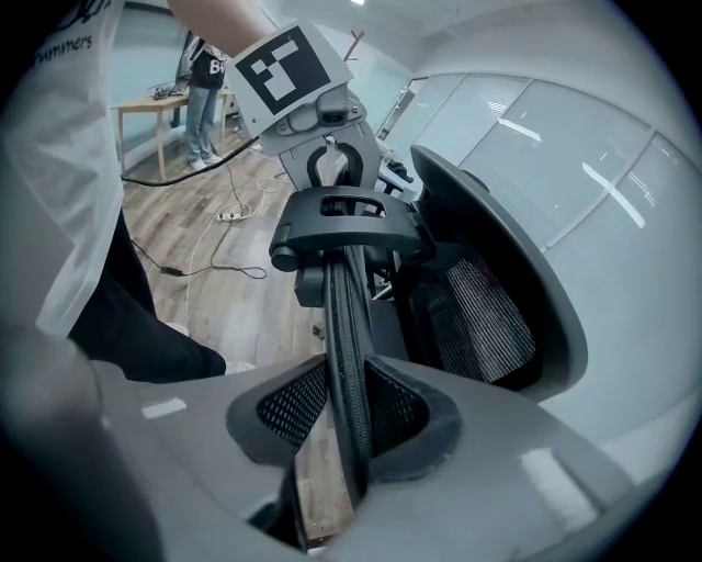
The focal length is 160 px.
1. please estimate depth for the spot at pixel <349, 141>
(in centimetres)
It's 13.8 cm away.
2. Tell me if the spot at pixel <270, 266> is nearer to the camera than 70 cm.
No.
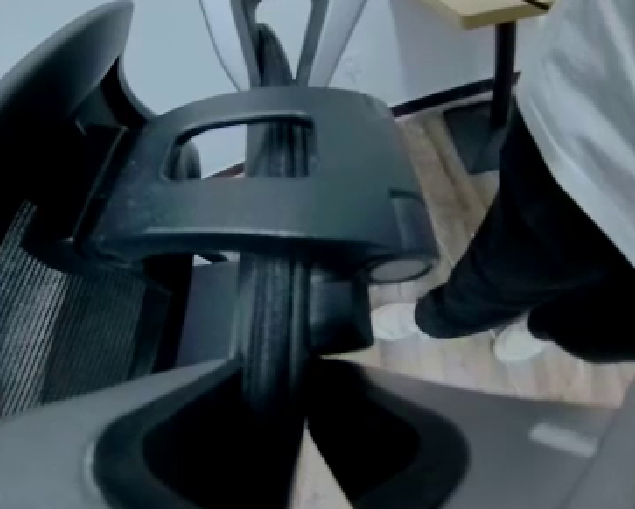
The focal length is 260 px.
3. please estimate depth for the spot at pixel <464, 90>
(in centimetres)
It's 124.5 cm away.
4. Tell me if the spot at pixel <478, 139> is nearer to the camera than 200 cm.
Yes.
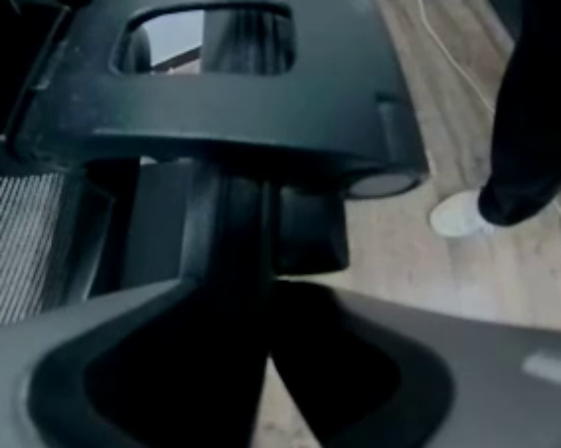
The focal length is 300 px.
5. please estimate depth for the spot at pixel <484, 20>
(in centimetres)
It's 102.6 cm away.
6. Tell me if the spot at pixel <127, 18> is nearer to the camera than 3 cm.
No.
